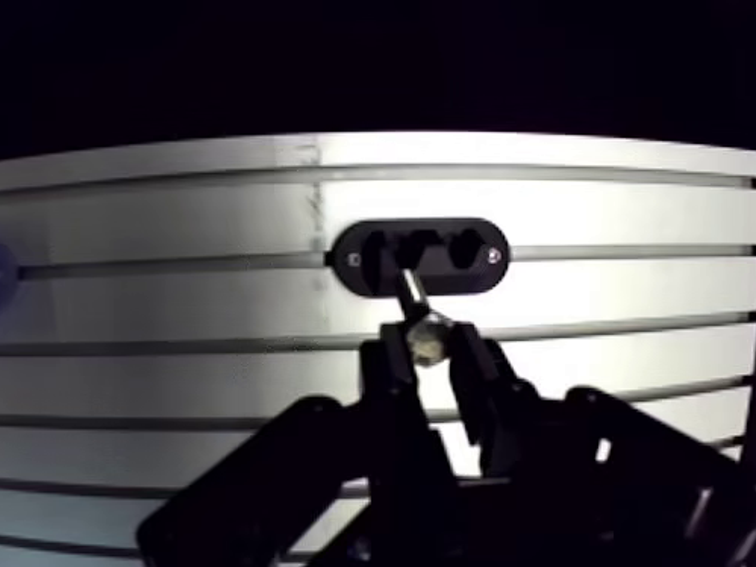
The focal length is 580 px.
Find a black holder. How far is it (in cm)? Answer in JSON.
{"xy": [482, 273], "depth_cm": 32.6}
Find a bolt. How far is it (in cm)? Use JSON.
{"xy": [417, 308], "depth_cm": 18.7}
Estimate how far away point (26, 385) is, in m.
0.345
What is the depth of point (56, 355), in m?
0.344
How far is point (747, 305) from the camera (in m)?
0.346
